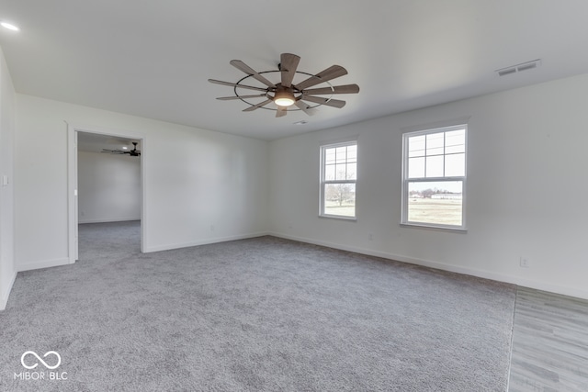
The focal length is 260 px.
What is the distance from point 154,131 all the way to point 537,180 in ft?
20.5

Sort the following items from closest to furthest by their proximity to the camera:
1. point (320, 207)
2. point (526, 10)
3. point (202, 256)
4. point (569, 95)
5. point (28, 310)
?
point (526, 10), point (28, 310), point (569, 95), point (202, 256), point (320, 207)

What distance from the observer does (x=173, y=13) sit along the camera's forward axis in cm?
209

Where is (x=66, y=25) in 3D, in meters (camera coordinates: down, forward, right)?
(-1.48, 2.25, -1.97)

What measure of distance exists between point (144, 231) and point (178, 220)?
0.68m

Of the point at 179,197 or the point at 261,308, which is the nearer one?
the point at 261,308

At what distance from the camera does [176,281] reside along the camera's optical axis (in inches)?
137

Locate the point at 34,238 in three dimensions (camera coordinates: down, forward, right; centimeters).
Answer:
(65, 397, -396)

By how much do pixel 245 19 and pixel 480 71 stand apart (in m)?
2.67

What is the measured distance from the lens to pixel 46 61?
9.39ft

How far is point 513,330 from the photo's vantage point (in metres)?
2.33

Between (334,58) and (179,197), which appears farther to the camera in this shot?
(179,197)

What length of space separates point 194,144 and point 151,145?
0.88m

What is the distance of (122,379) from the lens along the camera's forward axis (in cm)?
166

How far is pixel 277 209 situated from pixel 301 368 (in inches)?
205

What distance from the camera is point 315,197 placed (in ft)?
19.6

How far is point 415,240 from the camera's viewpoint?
14.4ft

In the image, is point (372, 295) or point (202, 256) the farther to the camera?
point (202, 256)

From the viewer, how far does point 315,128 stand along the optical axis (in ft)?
18.9

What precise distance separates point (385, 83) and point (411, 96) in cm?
69

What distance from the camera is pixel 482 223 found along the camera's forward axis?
3723 mm

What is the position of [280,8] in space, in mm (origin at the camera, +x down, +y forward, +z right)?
(-1457, 2020, -104)

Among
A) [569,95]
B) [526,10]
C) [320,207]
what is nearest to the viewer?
[526,10]
